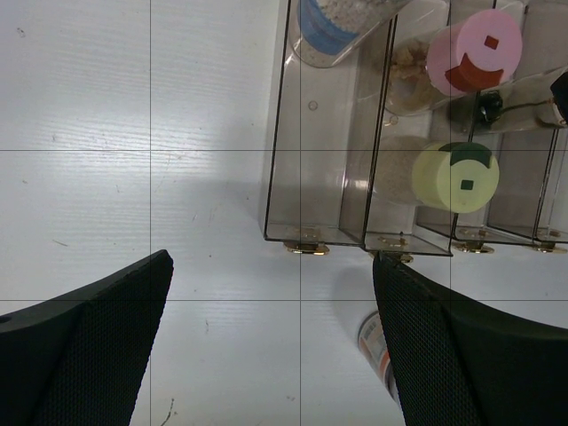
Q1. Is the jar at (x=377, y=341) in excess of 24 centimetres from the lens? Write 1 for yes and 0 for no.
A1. 1

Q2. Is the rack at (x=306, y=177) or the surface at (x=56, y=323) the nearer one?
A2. The surface at (x=56, y=323).

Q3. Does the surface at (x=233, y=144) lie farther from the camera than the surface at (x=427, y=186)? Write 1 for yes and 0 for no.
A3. 1

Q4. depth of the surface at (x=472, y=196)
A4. 23.2 centimetres.

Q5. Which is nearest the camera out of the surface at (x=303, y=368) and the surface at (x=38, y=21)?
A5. The surface at (x=38, y=21).

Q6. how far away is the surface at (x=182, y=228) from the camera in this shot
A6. 31.4 centimetres.

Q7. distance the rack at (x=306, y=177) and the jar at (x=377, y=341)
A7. 16.5 centimetres.

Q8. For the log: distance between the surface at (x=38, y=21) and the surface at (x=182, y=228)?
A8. 19.7 centimetres.

